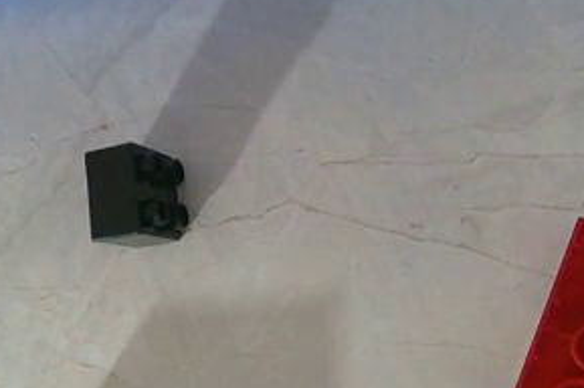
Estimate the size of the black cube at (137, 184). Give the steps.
Physical size ≈ 3.3 cm
Edges: (137, 144), (137, 239)
Apparent size = 239 − 144 = 95 px
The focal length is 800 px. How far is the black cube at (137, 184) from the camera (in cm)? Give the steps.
Depth = focal length × physical size ÷ apparent size = 800 × 3.3 ÷ 95 = 27.8 cm
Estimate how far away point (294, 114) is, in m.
0.277
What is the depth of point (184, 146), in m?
0.294
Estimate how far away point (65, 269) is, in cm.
31.1
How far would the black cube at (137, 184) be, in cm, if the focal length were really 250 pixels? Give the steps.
Depth = focal length × physical size ÷ apparent size = 250 × 3.3 ÷ 95 = 8.7 cm
